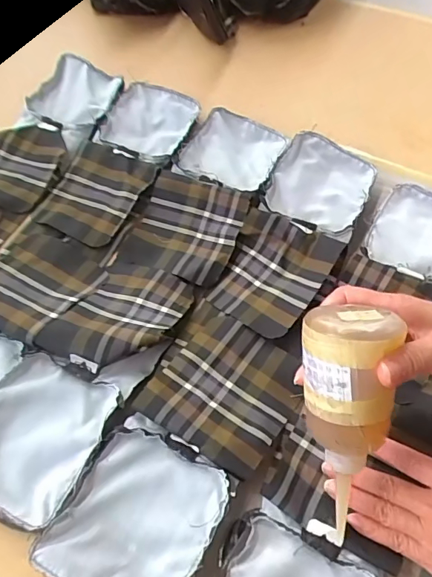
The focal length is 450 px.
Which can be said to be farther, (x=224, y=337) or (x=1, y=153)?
(x=1, y=153)

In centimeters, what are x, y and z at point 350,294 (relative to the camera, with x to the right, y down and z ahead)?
(10.1, 0.4, 33.8)

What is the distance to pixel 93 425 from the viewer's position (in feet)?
1.302

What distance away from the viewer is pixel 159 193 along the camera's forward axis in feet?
1.737

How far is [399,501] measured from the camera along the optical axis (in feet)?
1.144

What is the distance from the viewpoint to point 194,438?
381 mm

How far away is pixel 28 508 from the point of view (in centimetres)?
36.6

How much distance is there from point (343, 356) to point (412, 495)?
0.148 metres

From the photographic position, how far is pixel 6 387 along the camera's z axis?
1.341 feet

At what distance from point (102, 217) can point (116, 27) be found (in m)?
0.371

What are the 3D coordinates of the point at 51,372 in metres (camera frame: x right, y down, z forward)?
(-0.153, 0.078, 0.420)

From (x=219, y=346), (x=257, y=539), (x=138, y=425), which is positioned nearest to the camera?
(x=257, y=539)

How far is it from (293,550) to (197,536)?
75 millimetres

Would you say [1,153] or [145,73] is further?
[145,73]

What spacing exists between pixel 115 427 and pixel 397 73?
666 millimetres

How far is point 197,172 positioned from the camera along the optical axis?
54.5 centimetres

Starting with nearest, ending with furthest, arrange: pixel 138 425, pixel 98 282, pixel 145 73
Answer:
pixel 138 425 < pixel 98 282 < pixel 145 73

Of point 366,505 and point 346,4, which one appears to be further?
point 346,4

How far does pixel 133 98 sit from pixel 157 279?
288 mm

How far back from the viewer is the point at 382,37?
29.96 inches

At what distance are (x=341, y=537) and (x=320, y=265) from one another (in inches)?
9.95

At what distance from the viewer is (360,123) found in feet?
2.053

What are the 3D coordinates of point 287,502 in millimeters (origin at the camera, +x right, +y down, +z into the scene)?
(57, 171, 362)
